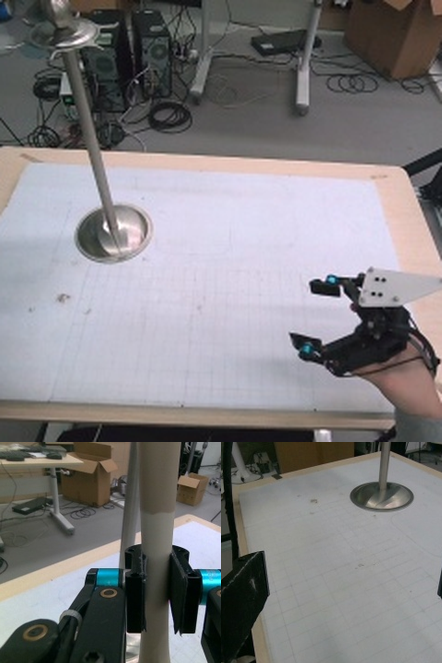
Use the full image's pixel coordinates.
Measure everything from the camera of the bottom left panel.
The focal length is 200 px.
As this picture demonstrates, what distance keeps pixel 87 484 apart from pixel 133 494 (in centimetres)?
231.4

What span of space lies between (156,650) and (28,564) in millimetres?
1552

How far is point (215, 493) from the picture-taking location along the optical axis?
3529mm

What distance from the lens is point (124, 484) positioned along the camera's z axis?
267.6 centimetres

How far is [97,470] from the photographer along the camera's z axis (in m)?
2.242

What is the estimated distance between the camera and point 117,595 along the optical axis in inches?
2.73

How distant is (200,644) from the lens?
1.106ft

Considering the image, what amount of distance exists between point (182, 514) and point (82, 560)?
2.317 m

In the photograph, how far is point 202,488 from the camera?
287.5cm

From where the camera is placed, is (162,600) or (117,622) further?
(162,600)

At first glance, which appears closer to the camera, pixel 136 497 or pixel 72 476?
pixel 136 497

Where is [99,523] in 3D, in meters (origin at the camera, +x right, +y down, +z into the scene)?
(-0.116, -0.309, 2.160)

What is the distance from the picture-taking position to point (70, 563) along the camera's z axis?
52.0 cm

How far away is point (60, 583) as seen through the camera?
1.494 feet

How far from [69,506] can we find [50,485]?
50.2cm

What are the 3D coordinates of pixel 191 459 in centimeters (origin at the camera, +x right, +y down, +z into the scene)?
(142.5, -166.1, 338.1)

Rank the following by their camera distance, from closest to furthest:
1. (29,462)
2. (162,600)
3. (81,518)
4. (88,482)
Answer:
1. (162,600)
2. (29,462)
3. (81,518)
4. (88,482)
